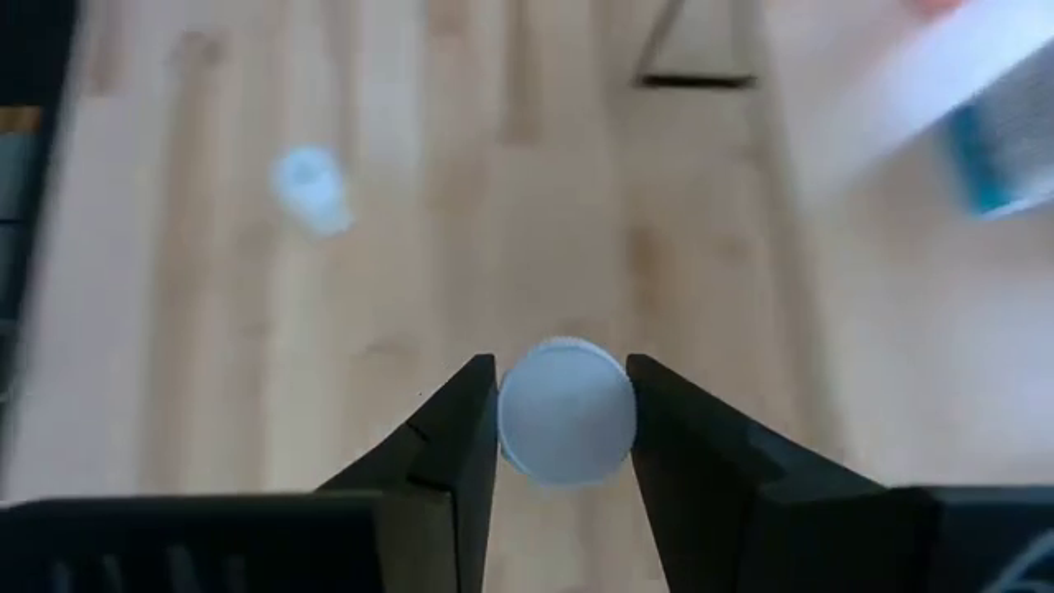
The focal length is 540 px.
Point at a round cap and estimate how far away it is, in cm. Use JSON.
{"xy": [565, 410], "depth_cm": 9.9}
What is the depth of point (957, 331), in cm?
36.4
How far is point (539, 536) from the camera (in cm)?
30.5
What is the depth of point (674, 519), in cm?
8.2
